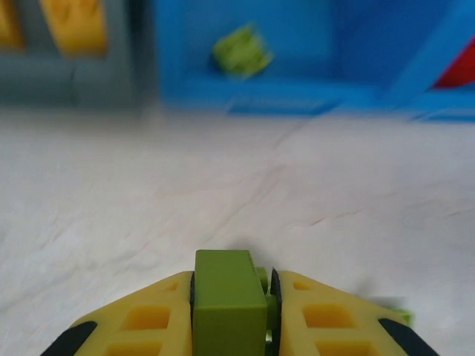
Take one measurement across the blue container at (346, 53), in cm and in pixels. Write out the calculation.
Real size ≈ 16.2 cm
Opposite edges: (158, 57), (455, 57)
Size in the image = 455 − 158 = 297 px
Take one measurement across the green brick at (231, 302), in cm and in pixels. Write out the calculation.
Real size ≈ 1.7 cm
Opposite edges: (194, 302), (266, 302)
Size in the image = 266 − 194 = 72 px
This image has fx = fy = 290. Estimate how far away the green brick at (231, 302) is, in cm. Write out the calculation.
Depth = focal length × real size / size in the image = 290 × 1.7 / 72 = 6.8 cm
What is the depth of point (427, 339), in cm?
26.2
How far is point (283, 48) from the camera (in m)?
0.23
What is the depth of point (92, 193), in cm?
20.7
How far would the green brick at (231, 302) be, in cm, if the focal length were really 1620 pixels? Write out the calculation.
Depth = focal length × real size / size in the image = 1620 × 1.7 / 72 = 38.2 cm
